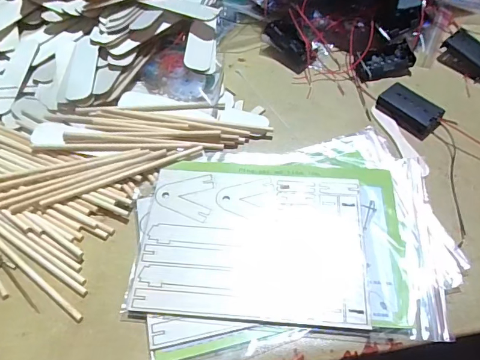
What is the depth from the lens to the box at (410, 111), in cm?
40.7
